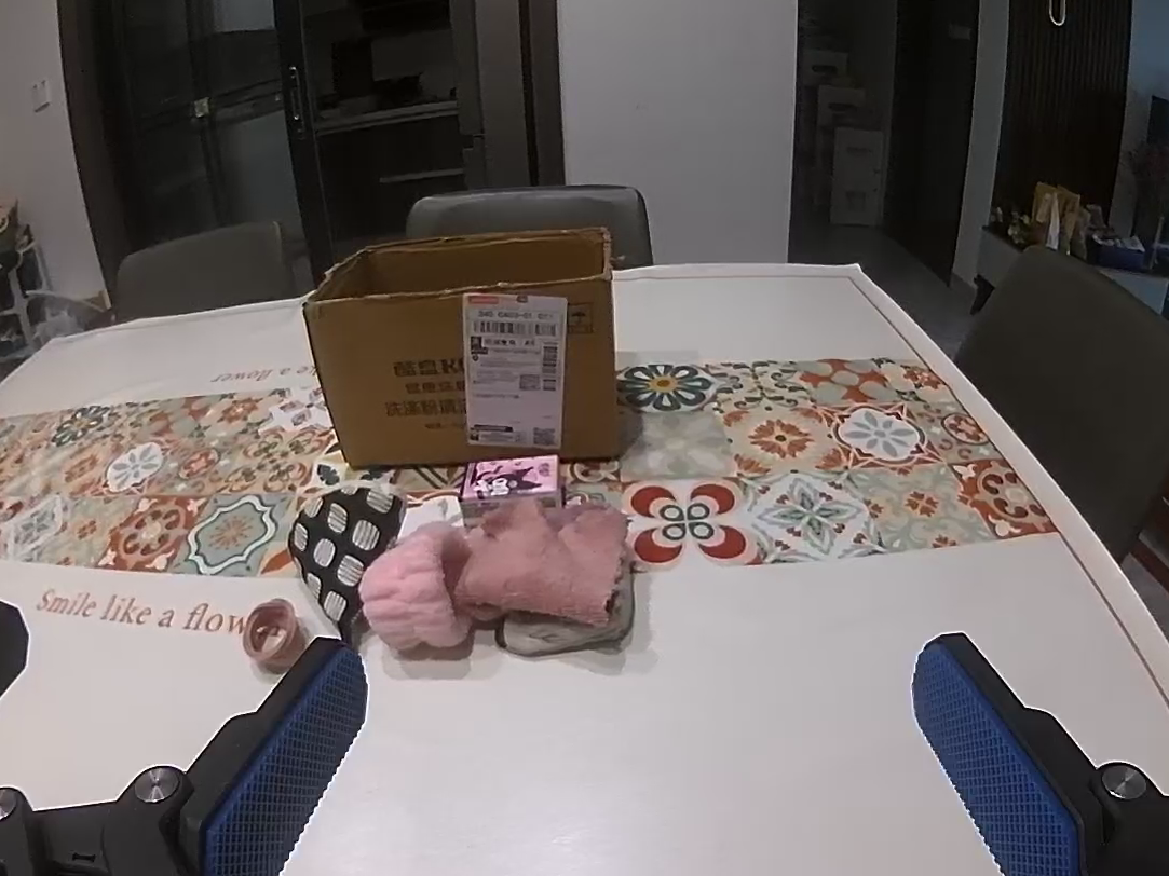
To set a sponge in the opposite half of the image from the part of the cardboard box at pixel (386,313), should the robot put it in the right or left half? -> right
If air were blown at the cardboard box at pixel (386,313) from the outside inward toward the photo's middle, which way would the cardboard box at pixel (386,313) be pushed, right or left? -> right
